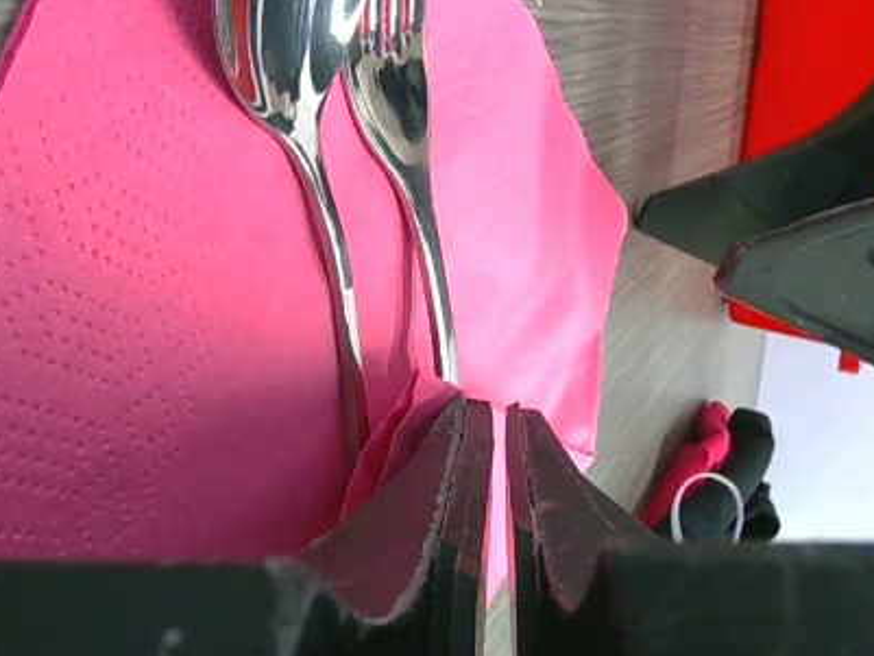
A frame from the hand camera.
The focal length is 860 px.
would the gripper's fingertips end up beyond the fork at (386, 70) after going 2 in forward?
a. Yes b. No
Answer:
a
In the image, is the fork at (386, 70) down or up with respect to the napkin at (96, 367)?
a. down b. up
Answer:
b
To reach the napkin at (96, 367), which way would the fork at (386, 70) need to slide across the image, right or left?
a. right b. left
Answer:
b
